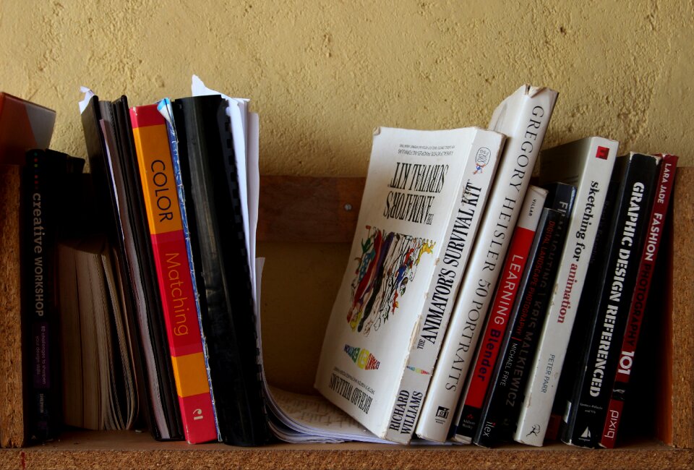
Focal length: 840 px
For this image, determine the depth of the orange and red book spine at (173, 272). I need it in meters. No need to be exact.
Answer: about 0.69 meters
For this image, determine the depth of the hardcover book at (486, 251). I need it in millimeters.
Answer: about 688 millimeters
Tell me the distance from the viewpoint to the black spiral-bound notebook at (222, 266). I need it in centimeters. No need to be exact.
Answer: about 68 centimeters
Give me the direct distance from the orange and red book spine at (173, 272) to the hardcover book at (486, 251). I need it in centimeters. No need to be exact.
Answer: about 26 centimeters
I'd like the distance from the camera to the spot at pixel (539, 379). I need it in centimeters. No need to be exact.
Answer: about 71 centimeters
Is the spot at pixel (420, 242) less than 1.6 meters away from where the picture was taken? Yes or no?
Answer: yes
